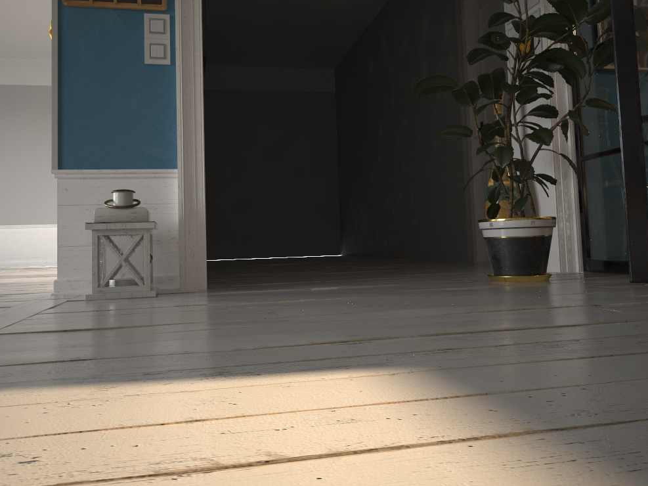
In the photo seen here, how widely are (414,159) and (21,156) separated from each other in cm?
574

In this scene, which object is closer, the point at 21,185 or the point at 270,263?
the point at 270,263

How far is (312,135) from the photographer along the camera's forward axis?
30.0 ft

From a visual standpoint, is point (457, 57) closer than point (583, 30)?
No

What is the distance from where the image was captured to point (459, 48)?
4.91m

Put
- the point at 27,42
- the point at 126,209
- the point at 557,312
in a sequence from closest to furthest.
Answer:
the point at 557,312
the point at 126,209
the point at 27,42

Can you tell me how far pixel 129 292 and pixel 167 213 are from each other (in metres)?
0.52

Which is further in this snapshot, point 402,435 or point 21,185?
point 21,185

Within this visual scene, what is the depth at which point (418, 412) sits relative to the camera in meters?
0.73

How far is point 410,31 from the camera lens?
19.5 feet

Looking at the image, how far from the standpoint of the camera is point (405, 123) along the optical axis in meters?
6.22

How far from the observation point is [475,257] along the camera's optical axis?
4897mm

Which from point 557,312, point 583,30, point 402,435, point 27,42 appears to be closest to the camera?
point 402,435

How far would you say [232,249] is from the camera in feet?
29.1

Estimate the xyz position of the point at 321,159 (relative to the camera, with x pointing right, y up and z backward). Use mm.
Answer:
(-42, 1323, -9178)

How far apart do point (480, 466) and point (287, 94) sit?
891cm

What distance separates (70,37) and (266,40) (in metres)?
5.34

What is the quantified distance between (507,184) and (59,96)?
8.04 ft

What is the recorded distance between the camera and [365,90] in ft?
24.9

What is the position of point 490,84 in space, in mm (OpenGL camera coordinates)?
(816, 775, -2796)

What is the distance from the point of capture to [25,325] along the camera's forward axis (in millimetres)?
1695

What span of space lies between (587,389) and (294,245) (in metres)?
8.31

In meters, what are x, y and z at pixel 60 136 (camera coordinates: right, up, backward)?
(-1.26, 0.51, -2.75)
